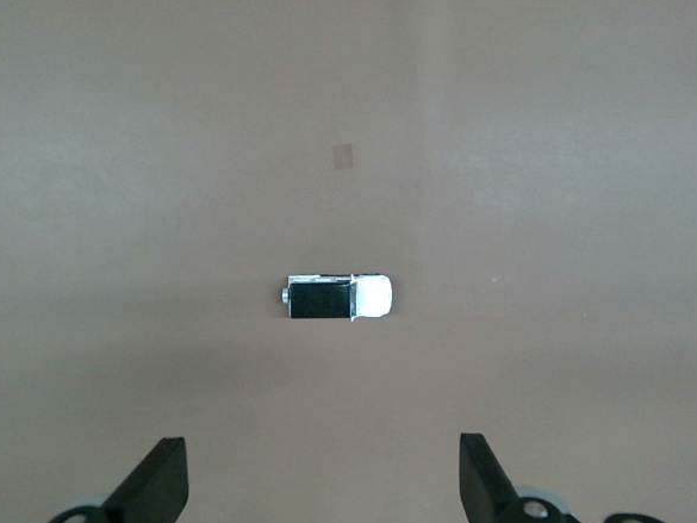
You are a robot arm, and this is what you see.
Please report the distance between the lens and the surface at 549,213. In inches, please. Approximately 22.6 in.
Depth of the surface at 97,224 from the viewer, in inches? The depth is 22.7 in.
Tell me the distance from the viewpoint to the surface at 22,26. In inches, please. Looks like 21.7 in.
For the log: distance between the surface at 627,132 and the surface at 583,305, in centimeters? Looks like 22.1 cm.
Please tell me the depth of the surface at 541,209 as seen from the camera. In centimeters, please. It's 57.4 cm away.
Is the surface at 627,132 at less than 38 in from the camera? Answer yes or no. Yes
